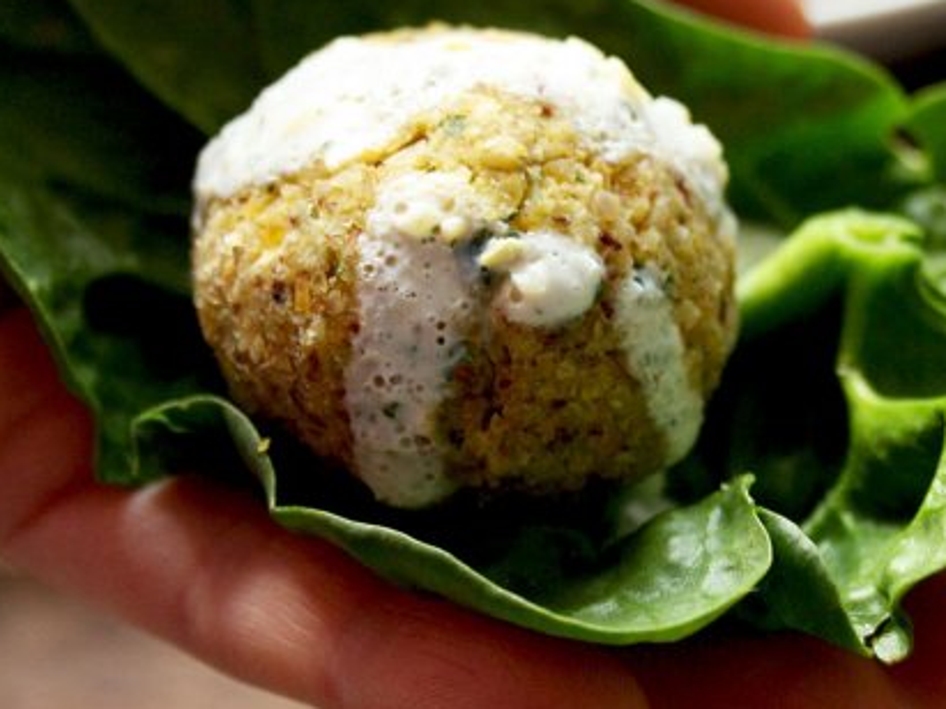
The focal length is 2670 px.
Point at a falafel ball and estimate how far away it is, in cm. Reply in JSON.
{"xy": [470, 265], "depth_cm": 21.5}
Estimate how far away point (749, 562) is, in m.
0.213
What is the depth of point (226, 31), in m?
0.264
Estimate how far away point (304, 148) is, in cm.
22.4
